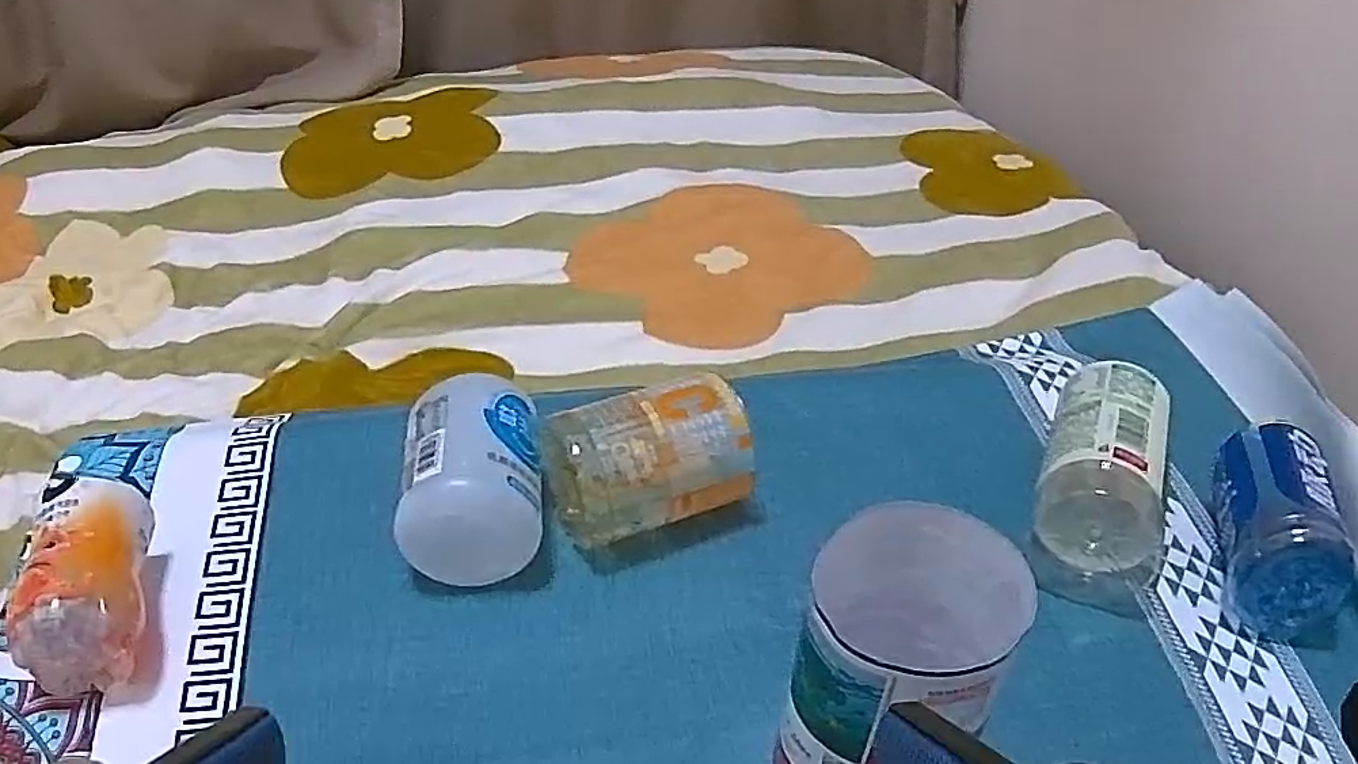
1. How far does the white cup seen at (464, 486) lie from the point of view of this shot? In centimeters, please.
39.6
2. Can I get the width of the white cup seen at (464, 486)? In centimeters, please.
5.7
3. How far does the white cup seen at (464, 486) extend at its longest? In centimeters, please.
9.2
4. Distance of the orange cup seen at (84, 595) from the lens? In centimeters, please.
36.3
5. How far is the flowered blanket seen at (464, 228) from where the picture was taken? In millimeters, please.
1012
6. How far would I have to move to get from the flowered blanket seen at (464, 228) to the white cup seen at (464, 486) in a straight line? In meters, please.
0.675
